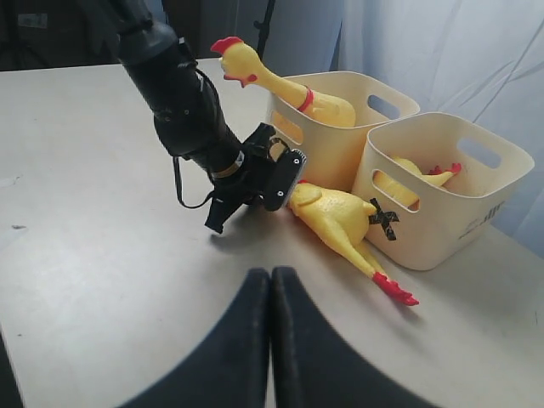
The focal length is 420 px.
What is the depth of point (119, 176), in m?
0.64
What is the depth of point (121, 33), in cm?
35.3
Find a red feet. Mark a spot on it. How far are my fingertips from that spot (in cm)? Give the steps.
Where the fingertips would meet: at (276, 303), depth ≈ 12.0 cm
Red feet: at (389, 286), depth ≈ 50.0 cm
Forward = object depth - fingertip depth = 50.0 - 12.0 = 38.0 cm
Right of the fingertips ≈ 14.0 cm
Down from the fingertips ≈ 8.6 cm
Total distance = sqrt(forward^2 + right^2 + down^2) = sqrt(38.0^2 + 14.0^2 + 8.6^2) = 41.4 cm
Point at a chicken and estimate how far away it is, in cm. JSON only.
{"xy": [242, 65], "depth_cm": 56.6}
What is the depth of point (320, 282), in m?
0.54
